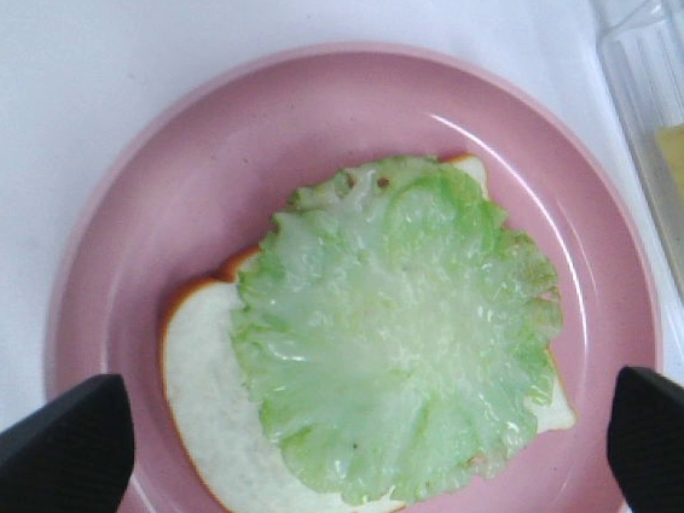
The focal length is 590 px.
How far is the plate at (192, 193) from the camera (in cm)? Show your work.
True size ≈ 20.3 cm
Edge pixels: (53, 309), (655, 309)
Apparent size = 655 - 53 = 602 px
Distance = focal length · true size / apparent size = 590 · 20.3 / 602 = 19.9 cm
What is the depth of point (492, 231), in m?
0.21
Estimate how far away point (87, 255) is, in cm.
18.0
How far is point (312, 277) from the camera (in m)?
0.19
